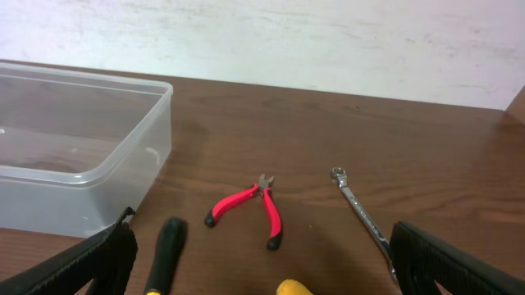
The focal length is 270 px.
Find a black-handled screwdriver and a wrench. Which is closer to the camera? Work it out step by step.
Black-handled screwdriver: at (170, 240), depth ~ 25.3 cm
Wrench: at (338, 173), depth ~ 37.3 cm
Compare the depths: 25.3 < 37.3
Answer: black-handled screwdriver
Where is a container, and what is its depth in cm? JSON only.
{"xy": [86, 121], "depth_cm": 36.9}
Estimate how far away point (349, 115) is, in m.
0.519
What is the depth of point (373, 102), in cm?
57.6
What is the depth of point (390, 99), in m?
0.596
